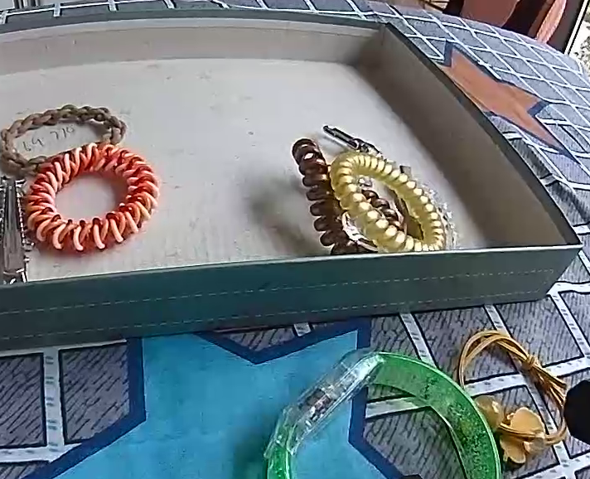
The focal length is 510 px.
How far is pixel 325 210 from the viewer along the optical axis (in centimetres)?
19.4

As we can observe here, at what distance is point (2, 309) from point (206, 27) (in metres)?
0.23

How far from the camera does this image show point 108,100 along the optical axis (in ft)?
0.84

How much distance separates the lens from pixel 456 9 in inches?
33.64

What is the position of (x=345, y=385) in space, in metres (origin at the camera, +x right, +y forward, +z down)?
(0.016, 0.149, 0.043)

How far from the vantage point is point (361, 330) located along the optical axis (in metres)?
0.18

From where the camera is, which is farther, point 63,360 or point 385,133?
point 385,133

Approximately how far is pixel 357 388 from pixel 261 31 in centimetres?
24.0

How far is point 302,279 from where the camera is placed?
0.516 feet

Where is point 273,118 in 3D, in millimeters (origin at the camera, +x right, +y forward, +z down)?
(-9, 267, -64)

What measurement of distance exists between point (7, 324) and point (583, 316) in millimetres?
238

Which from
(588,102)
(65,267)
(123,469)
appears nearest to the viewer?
(123,469)

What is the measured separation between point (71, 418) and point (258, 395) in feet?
0.19

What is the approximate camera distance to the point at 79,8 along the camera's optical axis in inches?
13.74

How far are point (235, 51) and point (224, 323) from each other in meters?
0.21

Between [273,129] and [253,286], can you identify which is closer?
[253,286]

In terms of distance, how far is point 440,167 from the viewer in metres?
0.27

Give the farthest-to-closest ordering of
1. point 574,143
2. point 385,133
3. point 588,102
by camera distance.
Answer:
point 588,102 > point 574,143 > point 385,133

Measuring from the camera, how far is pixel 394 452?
15.1 cm

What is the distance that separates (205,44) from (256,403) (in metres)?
0.23

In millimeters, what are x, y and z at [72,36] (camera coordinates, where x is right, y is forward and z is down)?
(-125, 271, -128)

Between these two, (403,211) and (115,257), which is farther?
(403,211)

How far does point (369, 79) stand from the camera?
1.082 feet
